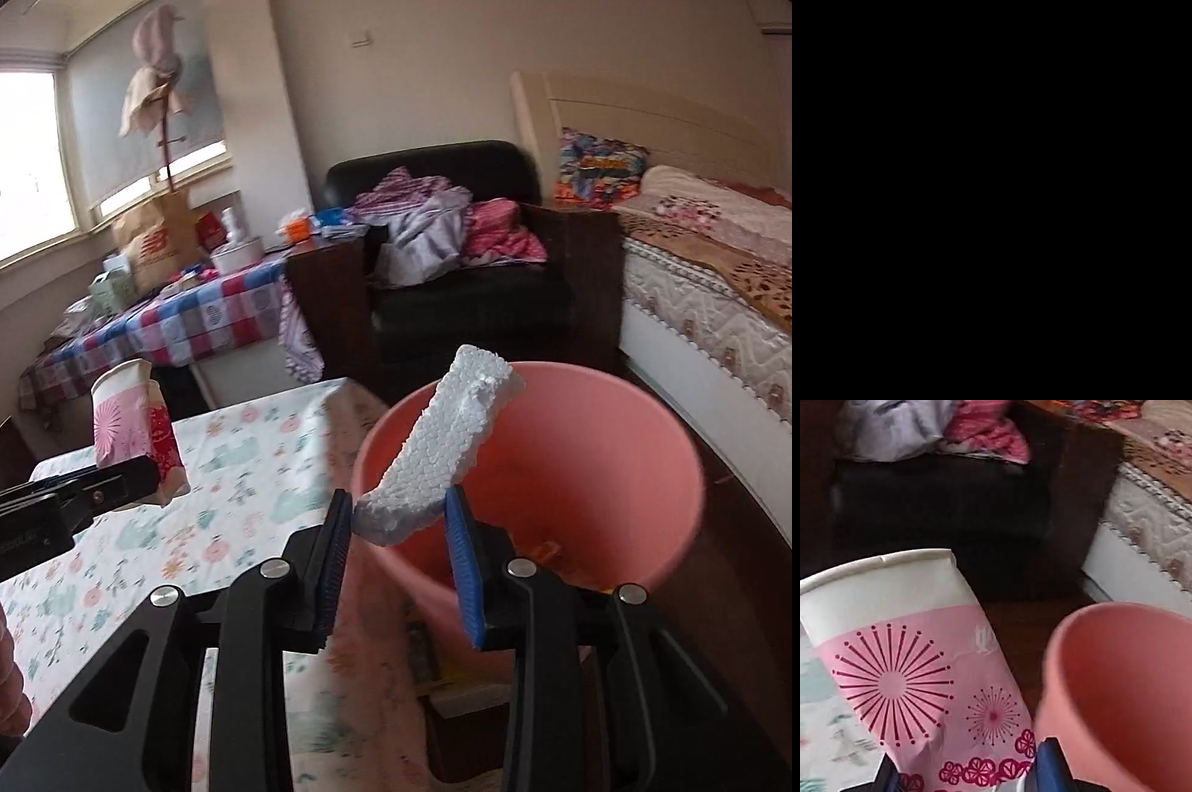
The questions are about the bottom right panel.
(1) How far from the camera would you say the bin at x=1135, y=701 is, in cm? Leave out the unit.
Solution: 41.2
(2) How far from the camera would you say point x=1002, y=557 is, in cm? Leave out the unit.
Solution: 113.4
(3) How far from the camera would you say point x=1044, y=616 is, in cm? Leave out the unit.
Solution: 125.6
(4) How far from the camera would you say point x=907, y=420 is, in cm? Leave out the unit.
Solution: 93.3
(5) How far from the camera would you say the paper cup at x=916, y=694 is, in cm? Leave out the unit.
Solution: 11.0
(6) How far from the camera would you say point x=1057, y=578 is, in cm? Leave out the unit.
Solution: 127.5
